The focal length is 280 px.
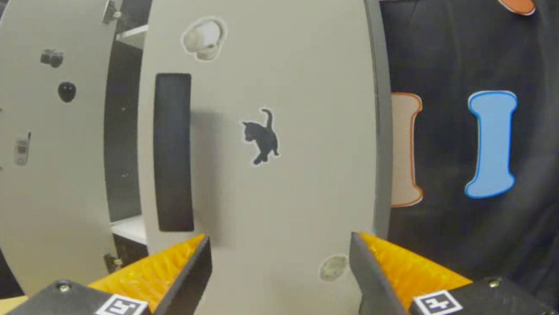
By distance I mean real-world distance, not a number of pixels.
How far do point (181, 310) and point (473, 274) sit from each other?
0.889 m

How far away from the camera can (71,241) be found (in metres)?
0.368

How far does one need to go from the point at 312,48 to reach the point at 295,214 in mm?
205

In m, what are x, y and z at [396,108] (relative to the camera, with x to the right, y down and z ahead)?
(0.286, -0.128, 0.608)

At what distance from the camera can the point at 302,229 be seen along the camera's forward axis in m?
0.292

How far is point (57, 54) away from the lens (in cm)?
31.2

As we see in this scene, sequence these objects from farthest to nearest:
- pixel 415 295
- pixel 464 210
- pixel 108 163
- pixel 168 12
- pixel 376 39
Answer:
1. pixel 464 210
2. pixel 108 163
3. pixel 376 39
4. pixel 168 12
5. pixel 415 295

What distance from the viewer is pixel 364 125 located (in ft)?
0.965

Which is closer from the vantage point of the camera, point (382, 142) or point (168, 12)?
point (168, 12)

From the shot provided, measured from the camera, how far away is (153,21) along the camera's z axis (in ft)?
0.706

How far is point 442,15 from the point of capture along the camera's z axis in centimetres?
52.8

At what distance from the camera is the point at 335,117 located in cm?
28.5

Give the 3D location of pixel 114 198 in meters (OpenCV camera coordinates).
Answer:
(-0.344, 0.108, 0.494)

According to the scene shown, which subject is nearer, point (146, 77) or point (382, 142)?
point (146, 77)

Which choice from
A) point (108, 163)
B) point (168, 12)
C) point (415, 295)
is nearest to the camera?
point (415, 295)

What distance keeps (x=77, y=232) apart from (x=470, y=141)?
89.3 cm

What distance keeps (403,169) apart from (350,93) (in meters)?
0.429

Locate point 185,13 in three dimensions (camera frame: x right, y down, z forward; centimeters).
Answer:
(-9.5, -16.1, 22.6)

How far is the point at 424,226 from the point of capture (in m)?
0.636

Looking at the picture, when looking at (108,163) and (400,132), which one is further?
(400,132)

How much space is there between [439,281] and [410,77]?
0.625 meters

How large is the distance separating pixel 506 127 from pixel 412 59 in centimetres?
33.5

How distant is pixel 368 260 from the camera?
0.124 metres
